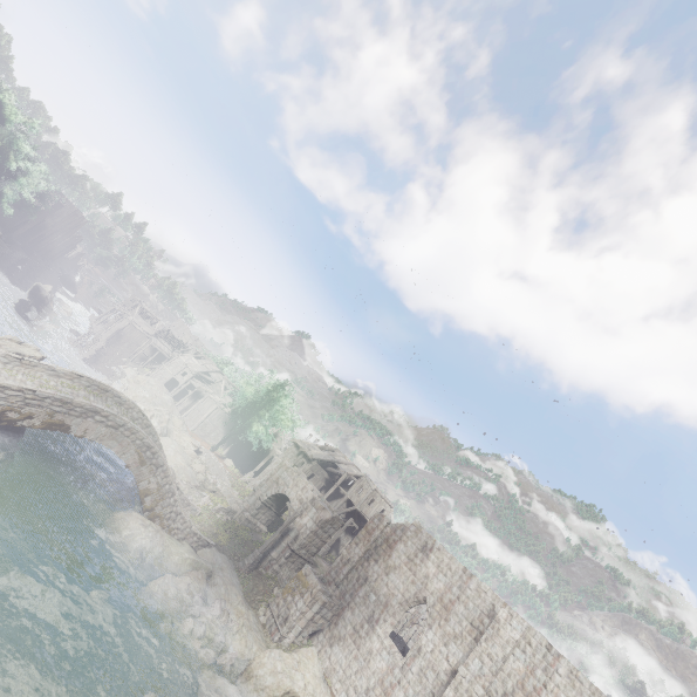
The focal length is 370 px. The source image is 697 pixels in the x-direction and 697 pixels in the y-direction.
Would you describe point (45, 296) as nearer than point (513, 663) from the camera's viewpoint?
No

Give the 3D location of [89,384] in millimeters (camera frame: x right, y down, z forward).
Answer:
(-15046, 2124, 22022)

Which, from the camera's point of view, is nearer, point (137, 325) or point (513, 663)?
point (513, 663)

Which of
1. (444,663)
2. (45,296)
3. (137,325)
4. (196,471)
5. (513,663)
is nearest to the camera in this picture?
(513,663)

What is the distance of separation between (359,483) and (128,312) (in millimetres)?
63406

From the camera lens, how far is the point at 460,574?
2151cm

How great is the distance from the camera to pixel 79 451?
1006 inches

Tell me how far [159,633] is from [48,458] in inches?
469

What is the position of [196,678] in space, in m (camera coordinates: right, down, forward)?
(-6.55, 14.21, 16.39)

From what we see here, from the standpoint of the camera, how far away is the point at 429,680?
18.9m

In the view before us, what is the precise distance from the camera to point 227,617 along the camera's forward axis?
2057 cm

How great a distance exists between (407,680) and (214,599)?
11203 millimetres

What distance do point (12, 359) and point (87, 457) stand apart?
9.00m

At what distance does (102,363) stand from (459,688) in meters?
57.7

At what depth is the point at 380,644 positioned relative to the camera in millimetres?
21122

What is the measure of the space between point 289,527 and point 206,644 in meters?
11.2

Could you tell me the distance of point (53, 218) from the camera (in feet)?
248

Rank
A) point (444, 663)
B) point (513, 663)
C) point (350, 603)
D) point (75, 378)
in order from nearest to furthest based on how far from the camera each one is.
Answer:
point (513, 663) < point (444, 663) < point (75, 378) < point (350, 603)

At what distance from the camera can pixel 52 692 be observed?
39.3ft

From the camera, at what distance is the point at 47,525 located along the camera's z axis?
1767 centimetres

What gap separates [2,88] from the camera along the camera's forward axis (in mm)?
34345

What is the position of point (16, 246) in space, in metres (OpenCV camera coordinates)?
(-59.10, -18.12, 67.40)

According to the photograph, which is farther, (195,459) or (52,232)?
(52,232)
